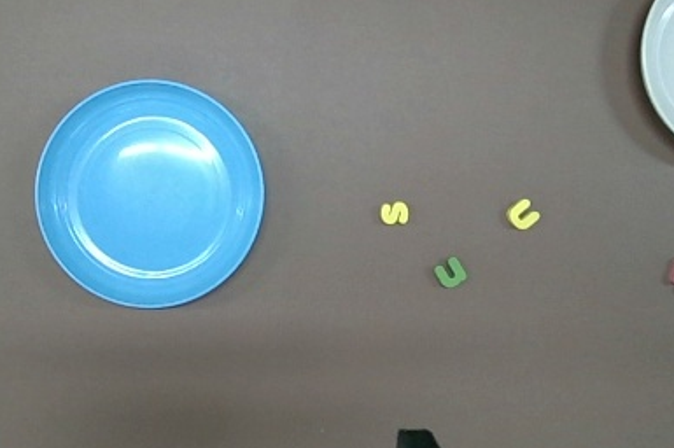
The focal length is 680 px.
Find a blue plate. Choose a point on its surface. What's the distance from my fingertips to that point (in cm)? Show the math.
Where the fingertips would meet: pixel (199, 444), depth ≈ 16.4 cm
Blue plate: pixel (149, 184), depth ≈ 60.3 cm
Forward = object depth − fingertip depth = 60.3 − 16.4 = 43.9 cm
Right of the fingertips ≈ -7.1 cm
Down from the fingertips ≈ -6.5 cm
Straight-line distance = √(forward² + right² + down²) = √(43.9² + (-7.1)² + (-6.5)²) = 44.9 cm
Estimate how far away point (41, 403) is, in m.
0.61
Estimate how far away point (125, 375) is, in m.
0.61
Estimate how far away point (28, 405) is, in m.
0.61
